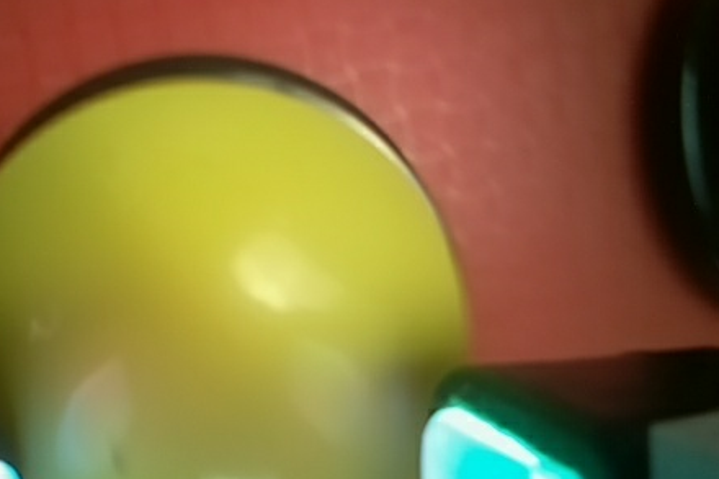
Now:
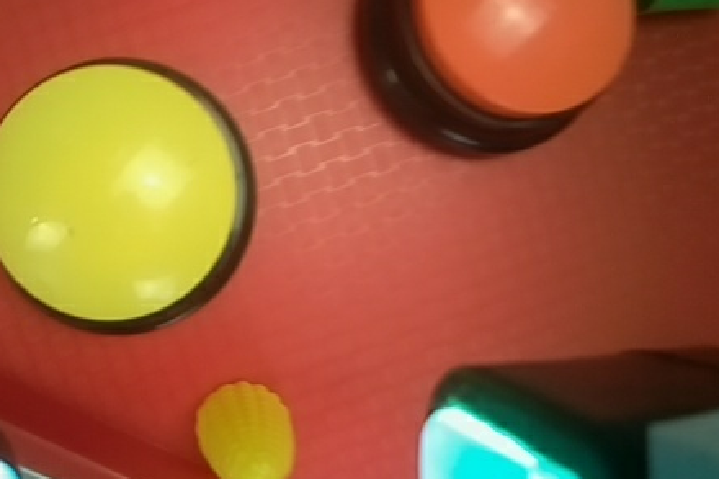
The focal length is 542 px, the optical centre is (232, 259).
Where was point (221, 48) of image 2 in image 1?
[421, 66]
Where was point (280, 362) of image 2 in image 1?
out of view
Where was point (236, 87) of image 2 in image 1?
[433, 141]
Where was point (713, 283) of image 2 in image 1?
out of view
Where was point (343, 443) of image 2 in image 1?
out of view
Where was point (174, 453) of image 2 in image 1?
out of view
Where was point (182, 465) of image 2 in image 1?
out of view
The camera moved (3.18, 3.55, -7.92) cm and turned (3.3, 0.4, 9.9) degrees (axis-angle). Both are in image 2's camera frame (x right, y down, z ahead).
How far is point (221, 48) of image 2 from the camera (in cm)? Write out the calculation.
Match in image 1: (421, 66)
Lens distortion: small
With the camera's turn undone = (421, 66) rotated by (-3.3, -0.4, -9.9) degrees = (381, 72)
Shift in x = 381 - 221 = 160 px
Pixels from centre = 381 - 232 = 149 px
Depth = (focal length * move right - pixels from centre * move ahead) / shift = (542 * 3.18 - 149 * (-7.92)) / 160 = (1723.56 - (-1180.08)) / 160 = 2903.64 / 160 = 18.1 cm
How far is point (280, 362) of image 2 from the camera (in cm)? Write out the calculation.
Match in image 1: out of view, so can't triangulate
Depth by eye ~ 18.7 cm
